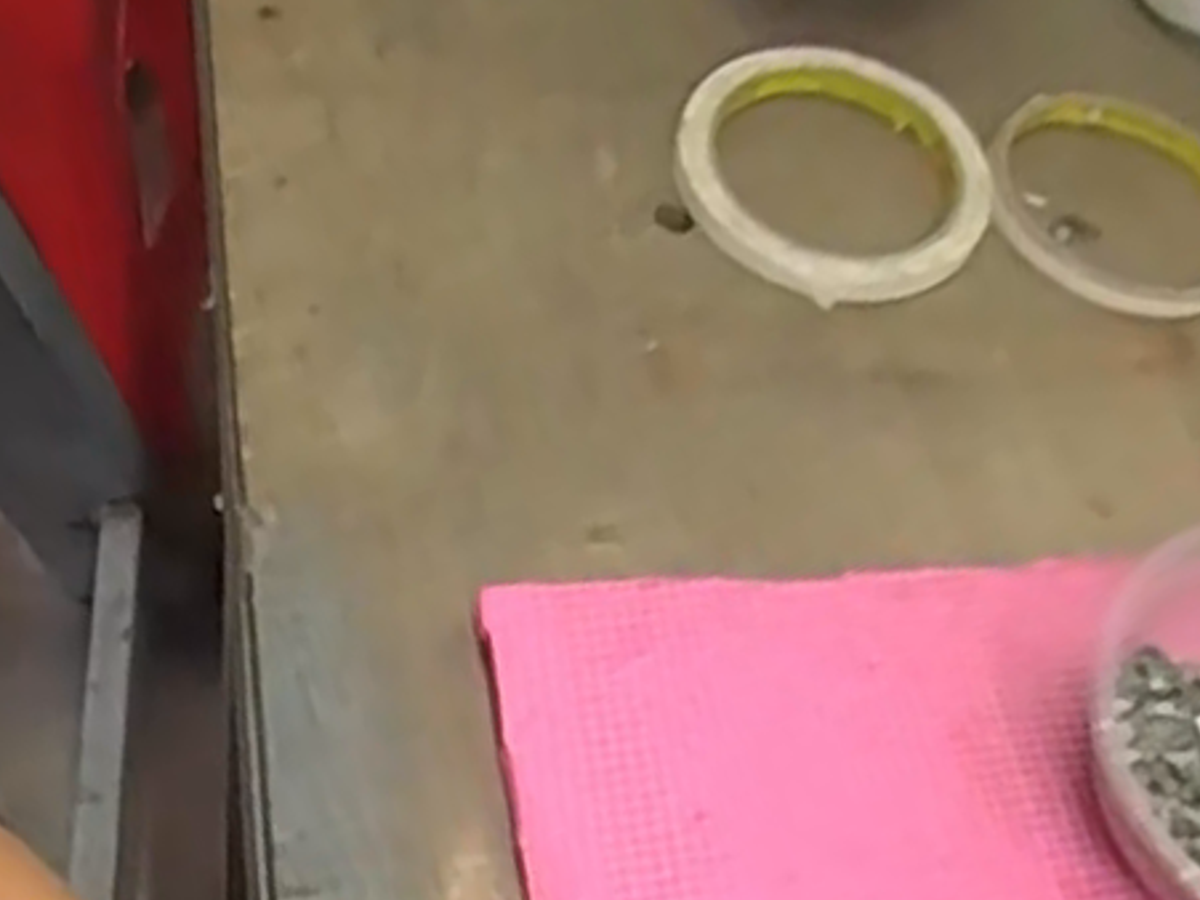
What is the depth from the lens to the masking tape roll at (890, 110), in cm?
52.2
